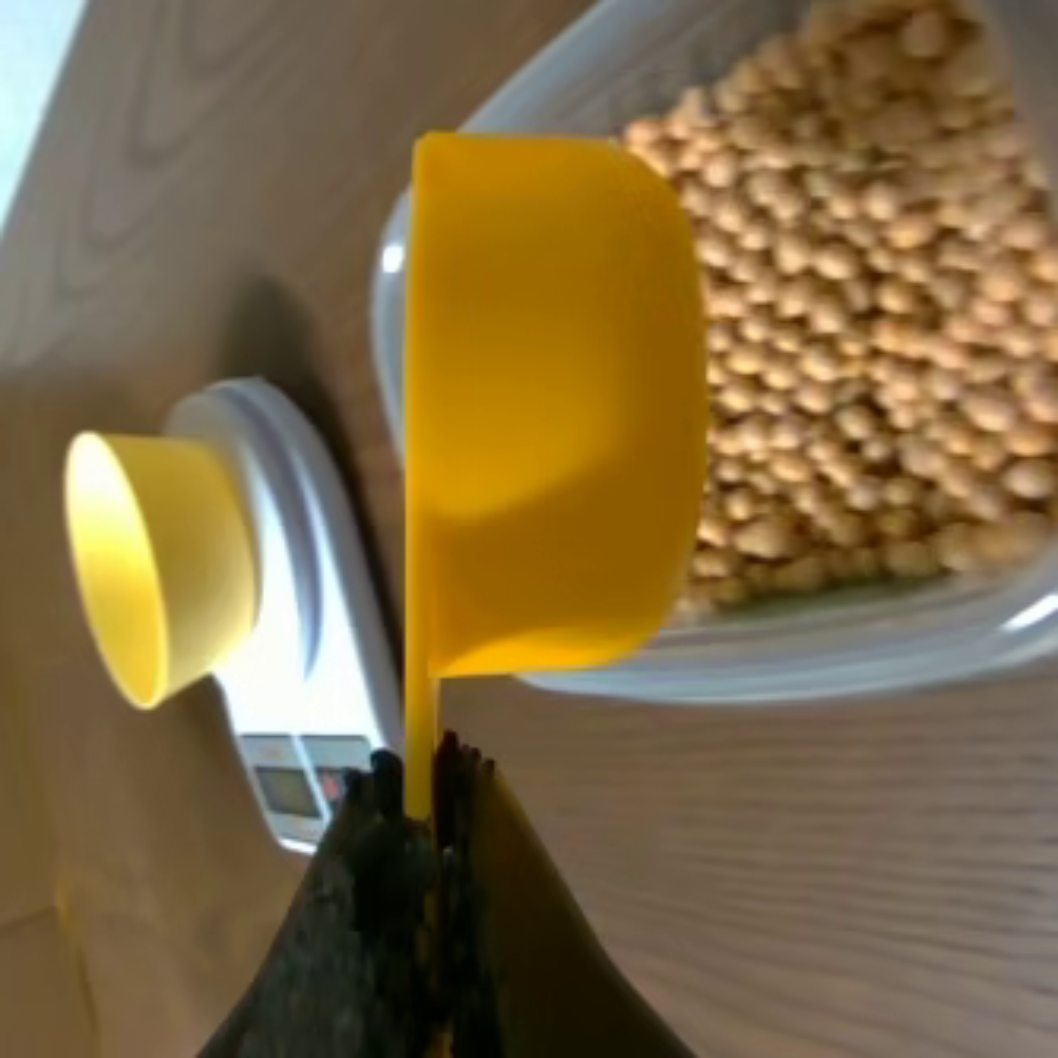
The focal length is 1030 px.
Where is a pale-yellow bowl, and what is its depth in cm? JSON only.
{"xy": [156, 508], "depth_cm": 39.5}
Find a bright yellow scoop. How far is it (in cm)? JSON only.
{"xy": [555, 394], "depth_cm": 9.4}
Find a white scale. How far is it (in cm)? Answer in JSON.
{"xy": [312, 676], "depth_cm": 42.9}
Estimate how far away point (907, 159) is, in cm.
15.6
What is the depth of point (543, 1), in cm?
28.7
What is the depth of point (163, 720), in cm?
70.0
